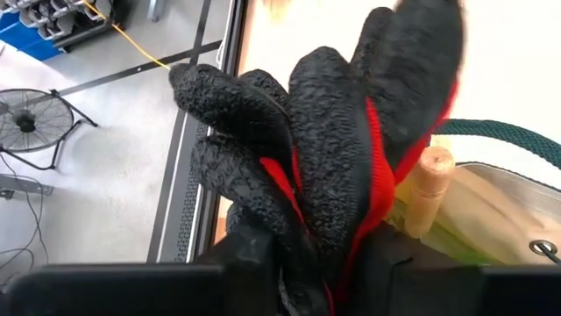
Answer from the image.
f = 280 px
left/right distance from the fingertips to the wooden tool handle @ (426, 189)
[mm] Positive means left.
-60
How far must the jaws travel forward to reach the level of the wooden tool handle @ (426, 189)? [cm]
3.0
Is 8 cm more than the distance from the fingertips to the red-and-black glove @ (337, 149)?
Yes.
